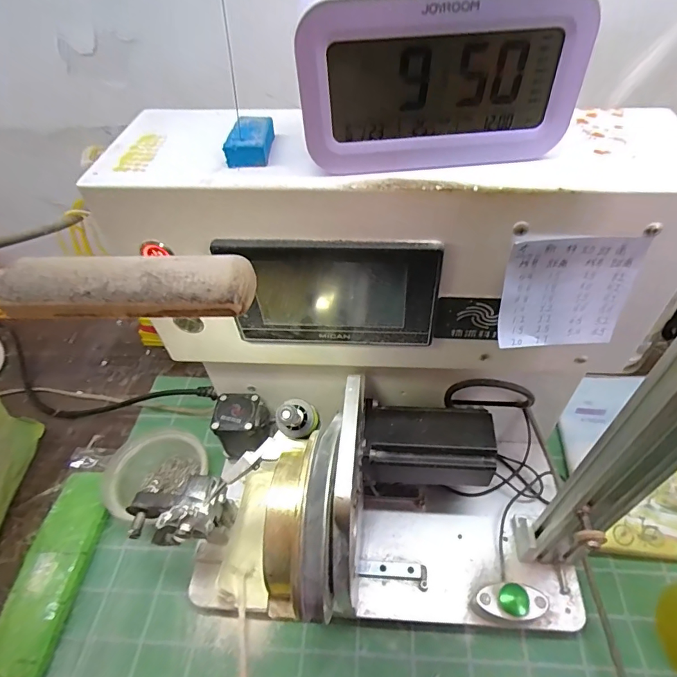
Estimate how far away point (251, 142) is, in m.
0.245
